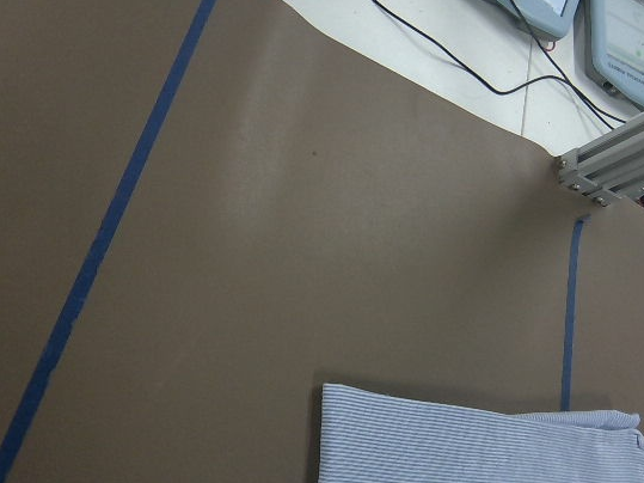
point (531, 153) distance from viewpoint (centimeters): 55
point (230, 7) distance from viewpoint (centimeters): 45
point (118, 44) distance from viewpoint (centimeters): 40
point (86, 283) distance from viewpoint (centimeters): 35
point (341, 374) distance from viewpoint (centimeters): 40
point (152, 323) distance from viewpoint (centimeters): 36
